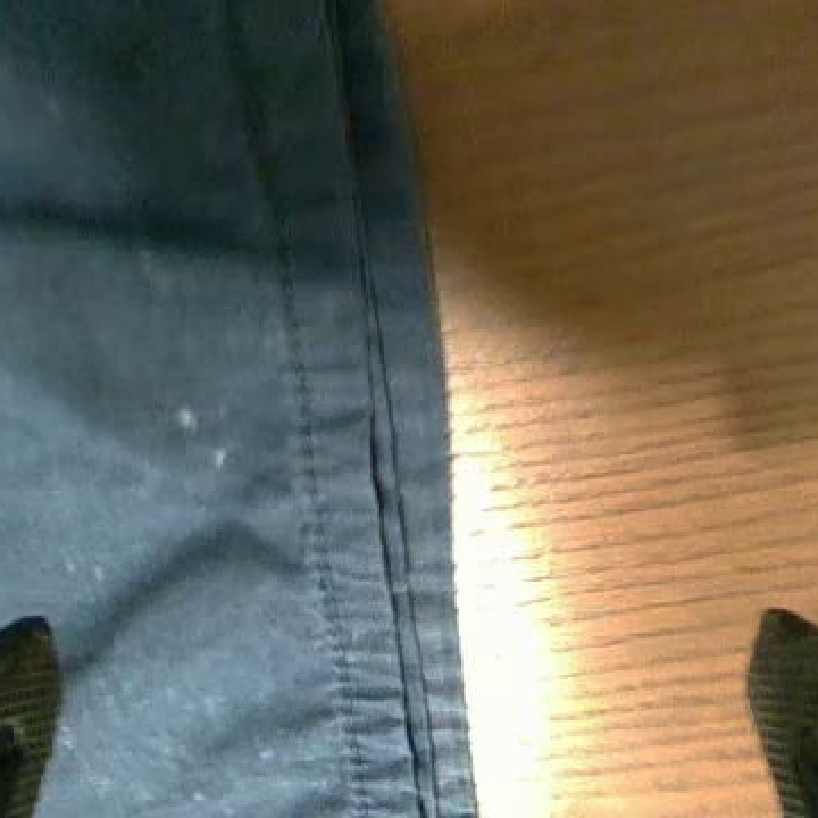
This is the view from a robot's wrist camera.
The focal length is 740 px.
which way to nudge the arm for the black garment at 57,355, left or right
Left!
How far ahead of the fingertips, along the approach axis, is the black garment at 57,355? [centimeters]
Estimated 3.7 cm.
